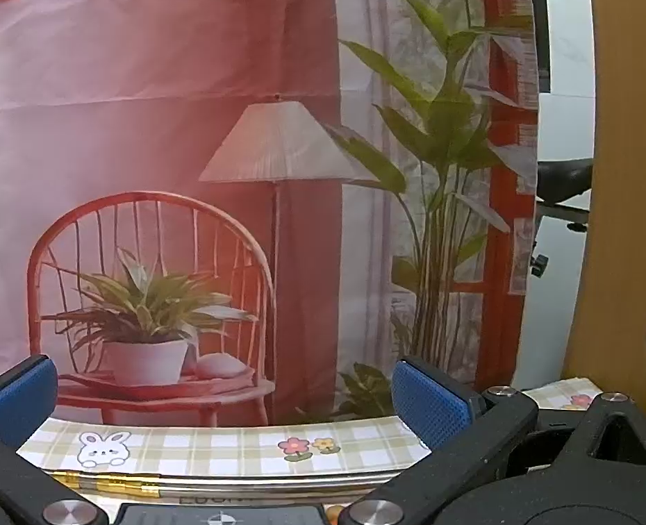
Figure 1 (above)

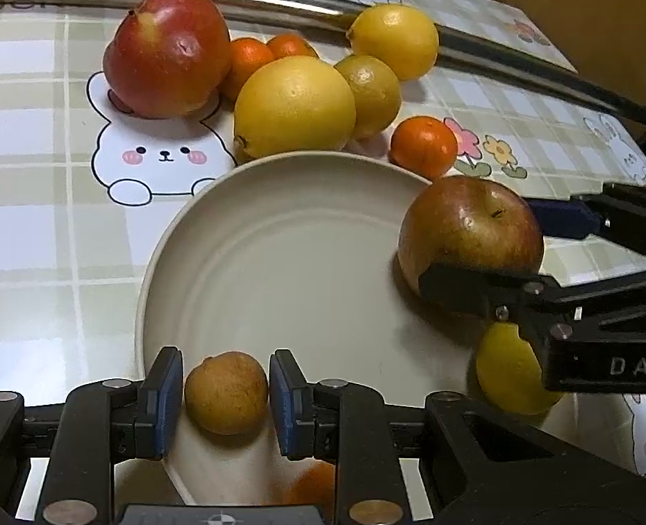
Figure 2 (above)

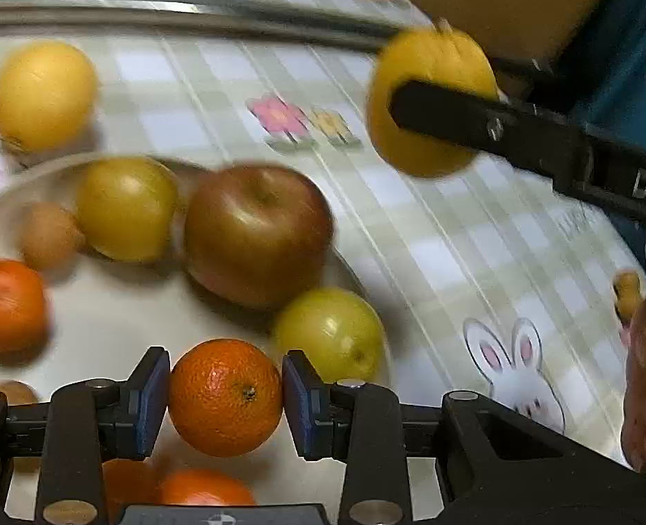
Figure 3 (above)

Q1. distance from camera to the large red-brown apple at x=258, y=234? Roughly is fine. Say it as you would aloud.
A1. twenty centimetres

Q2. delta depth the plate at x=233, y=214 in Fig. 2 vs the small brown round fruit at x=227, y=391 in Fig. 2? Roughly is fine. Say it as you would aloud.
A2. six centimetres

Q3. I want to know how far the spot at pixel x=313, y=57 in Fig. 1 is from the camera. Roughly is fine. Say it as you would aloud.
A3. seventy-five centimetres

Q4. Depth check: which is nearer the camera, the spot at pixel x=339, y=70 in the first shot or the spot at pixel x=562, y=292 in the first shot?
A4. the spot at pixel x=339, y=70 in the first shot

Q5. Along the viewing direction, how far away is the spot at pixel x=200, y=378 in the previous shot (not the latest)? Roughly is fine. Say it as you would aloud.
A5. fifteen centimetres

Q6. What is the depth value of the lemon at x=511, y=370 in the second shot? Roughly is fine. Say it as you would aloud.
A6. twenty centimetres

